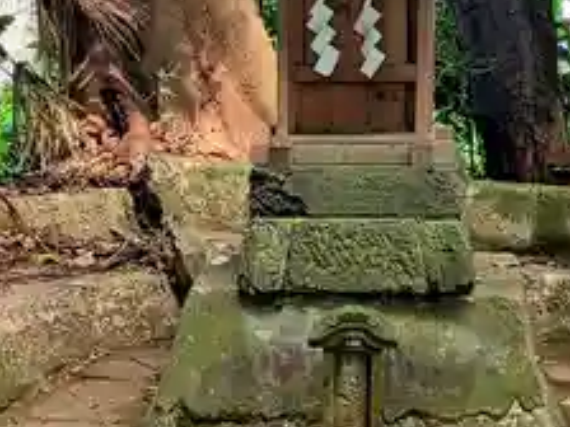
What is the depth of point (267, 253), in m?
3.840
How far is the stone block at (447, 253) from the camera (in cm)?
381.1
